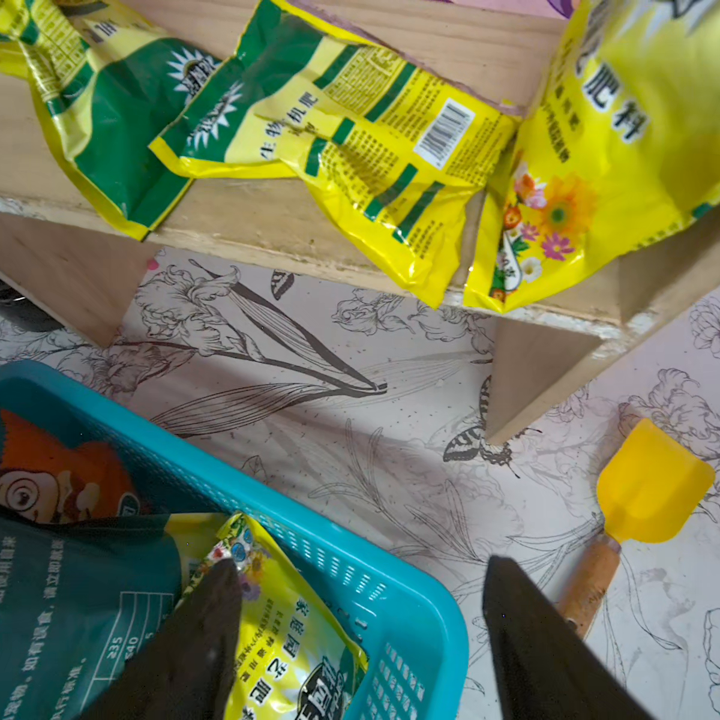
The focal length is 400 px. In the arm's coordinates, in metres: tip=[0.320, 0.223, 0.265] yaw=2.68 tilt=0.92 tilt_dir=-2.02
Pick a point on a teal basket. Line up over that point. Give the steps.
Teal basket: pixel (419, 616)
Where the gripper would land: (370, 572)
Offset right in the image ≈ 0.030 m
Offset up in the image ≈ -0.022 m
Image right, in the arm's axes = (cos(yaw), sin(yaw)) = (cos(2.68), sin(2.68)) = (-0.895, 0.445)
Image up, in the arm's axes = (-sin(yaw), cos(yaw)) = (-0.445, -0.895)
Move = offset right × image right + offset up × image up = 0.030 × (-0.895, 0.445) + (-0.022) × (-0.445, -0.895) = (-0.017, 0.033) m
Target = tip + move = (0.320, 0.223) + (-0.017, 0.033) = (0.303, 0.256) m
Length of the move = √((-0.017)² + 0.033²) = 0.037 m
Lined up to begin with (within 0.02 m)? 0.037 ≥ 0.02, so no
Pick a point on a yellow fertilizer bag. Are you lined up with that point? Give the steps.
Yellow fertilizer bag: pixel (683, 91)
Where the gripper would land: (370, 572)
Offset right in the image ≈ 0.082 m
Offset up in the image ≈ 0.108 m
Image right, in the arm's axes = (cos(yaw), sin(yaw)) = (cos(2.68), sin(2.68)) = (-0.895, 0.445)
Image up, in the arm's axes = (-sin(yaw), cos(yaw)) = (-0.445, -0.895)
Move = offset right × image right + offset up × image up = 0.082 × (-0.895, 0.445) + 0.108 × (-0.445, -0.895) = (-0.121, -0.060) m
Target = tip + move = (0.320, 0.223) + (-0.121, -0.060) = (0.199, 0.163) m
Length of the move = √((-0.121)² + (-0.060)²) = 0.135 m
Lined up (within 0.02 m)? 0.135 ≥ 0.02, so no
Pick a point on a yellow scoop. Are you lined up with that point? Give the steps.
Yellow scoop: pixel (654, 483)
Where the gripper would land: (370, 572)
Offset right in the image ≈ 0.241 m
Offset up in the image ≈ 0.064 m
Image right, in the arm's axes = (cos(yaw), sin(yaw)) = (cos(2.68), sin(2.68)) = (-0.895, 0.445)
Image up, in the arm's axes = (-sin(yaw), cos(yaw)) = (-0.445, -0.895)
Move = offset right × image right + offset up × image up = 0.241 × (-0.895, 0.445) + 0.064 × (-0.445, -0.895) = (-0.244, 0.050) m
Target = tip + move = (0.320, 0.223) + (-0.244, 0.050) = (0.076, 0.273) m
Length of the move = √((-0.244)² + 0.050²) = 0.249 m
Lined up (within 0.02 m)? 0.249 ≥ 0.02, so no
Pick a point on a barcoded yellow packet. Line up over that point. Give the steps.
Barcoded yellow packet: pixel (314, 106)
Where the gripper would land: (370, 572)
Offset right in the image ≈ -0.026 m
Offset up in the image ≈ 0.176 m
Image right, in the arm's axes = (cos(yaw), sin(yaw)) = (cos(2.68), sin(2.68)) = (-0.895, 0.445)
Image up, in the arm's axes = (-sin(yaw), cos(yaw)) = (-0.445, -0.895)
Move = offset right × image right + offset up × image up = -0.026 × (-0.895, 0.445) + 0.176 × (-0.445, -0.895) = (-0.055, -0.169) m
Target = tip + move = (0.320, 0.223) + (-0.055, -0.169) = (0.265, 0.054) m
Length of the move = √((-0.055)² + (-0.169)²) = 0.178 m
Lined up to begin with (within 0.02 m)? 0.178 ≥ 0.02, so no
